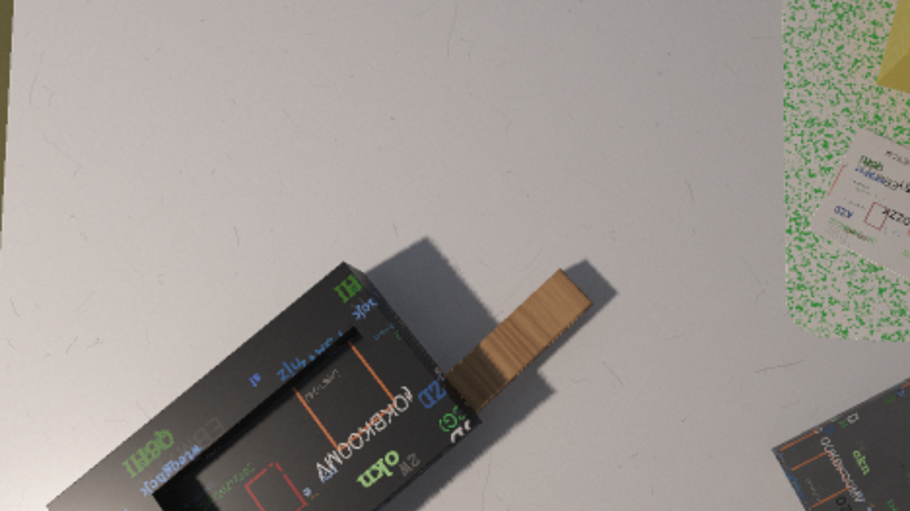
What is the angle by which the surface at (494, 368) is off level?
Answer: ~0°.
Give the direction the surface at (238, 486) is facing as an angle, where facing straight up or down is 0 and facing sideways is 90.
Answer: ~0°.
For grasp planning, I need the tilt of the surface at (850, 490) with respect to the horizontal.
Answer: ~0°.
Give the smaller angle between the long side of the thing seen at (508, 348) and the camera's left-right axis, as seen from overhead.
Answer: ~42°.
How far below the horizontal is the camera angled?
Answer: ~78°.
